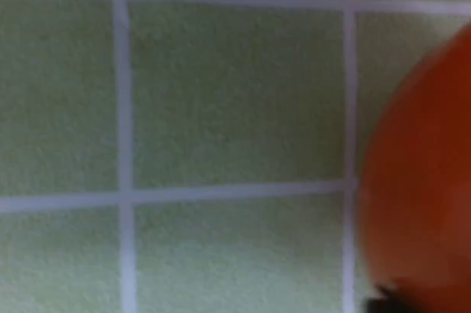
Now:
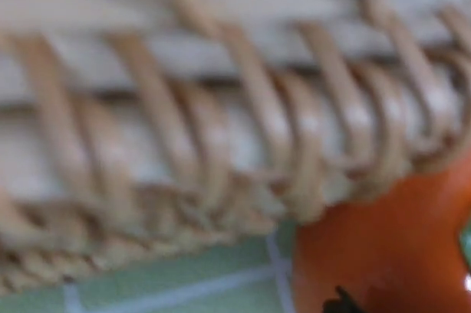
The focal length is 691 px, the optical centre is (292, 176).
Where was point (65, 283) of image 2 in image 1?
out of view
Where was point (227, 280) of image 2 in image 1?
out of view
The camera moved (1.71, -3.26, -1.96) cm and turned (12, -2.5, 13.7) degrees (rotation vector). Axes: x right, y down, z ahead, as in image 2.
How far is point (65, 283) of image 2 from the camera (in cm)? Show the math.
Same point in image 1: out of view, so can't triangulate
Depth by eye ≈ 15.7 cm
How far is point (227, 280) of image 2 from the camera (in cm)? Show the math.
Same point in image 1: out of view, so can't triangulate
Depth by eye ≈ 17.1 cm
